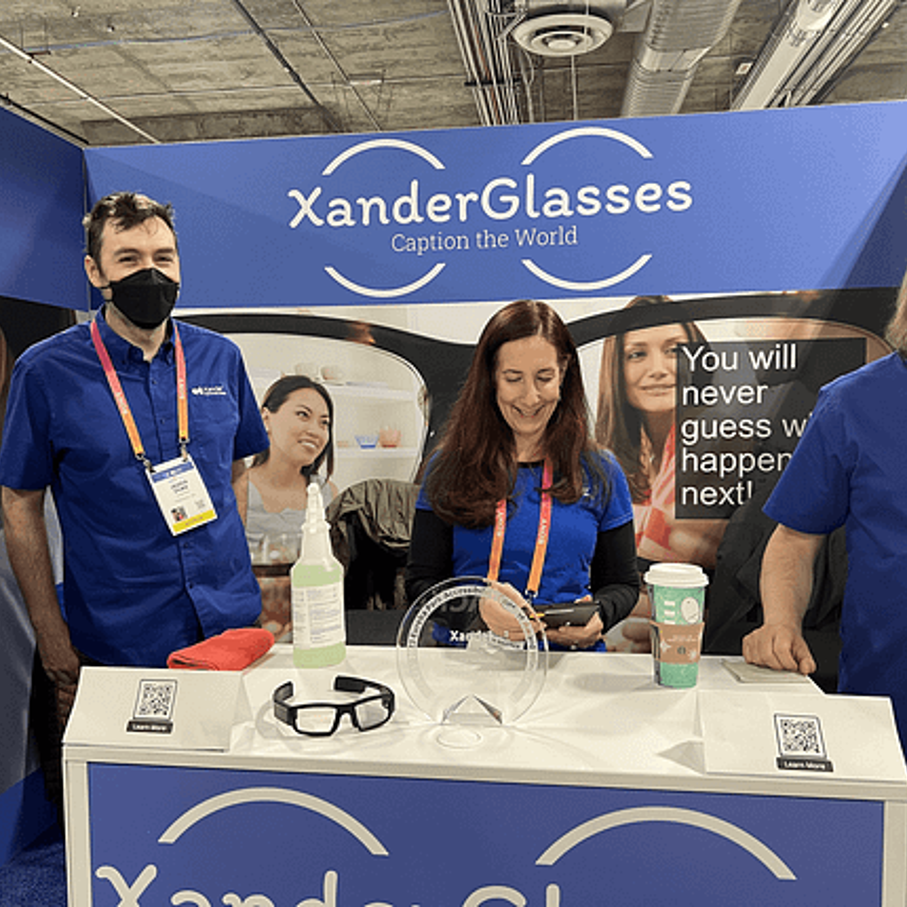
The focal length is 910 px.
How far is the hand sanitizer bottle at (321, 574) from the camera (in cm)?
126.9
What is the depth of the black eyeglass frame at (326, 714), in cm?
130.2
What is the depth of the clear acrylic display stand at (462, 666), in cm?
130.0
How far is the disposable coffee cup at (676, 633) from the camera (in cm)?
142.8
